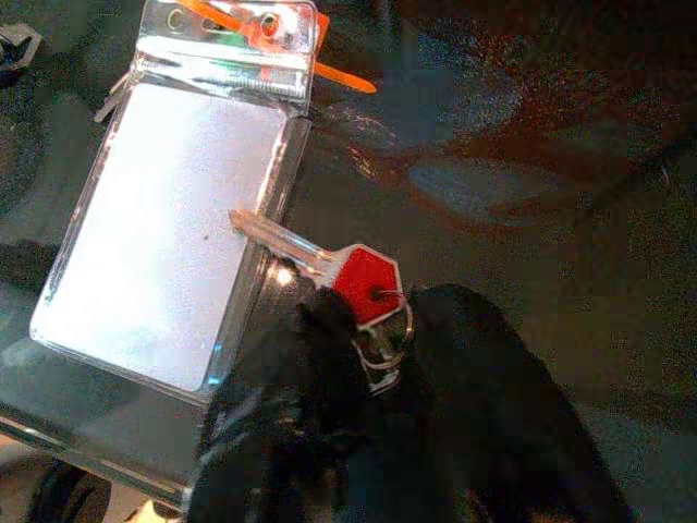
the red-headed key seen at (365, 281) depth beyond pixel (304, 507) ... 4 cm
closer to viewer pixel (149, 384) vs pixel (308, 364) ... Pixel (308, 364)
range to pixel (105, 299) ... 11 cm
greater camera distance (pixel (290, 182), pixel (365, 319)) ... Pixel (290, 182)
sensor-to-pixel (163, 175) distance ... 11 cm
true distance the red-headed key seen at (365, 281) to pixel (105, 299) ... 7 cm
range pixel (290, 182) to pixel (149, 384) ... 6 cm
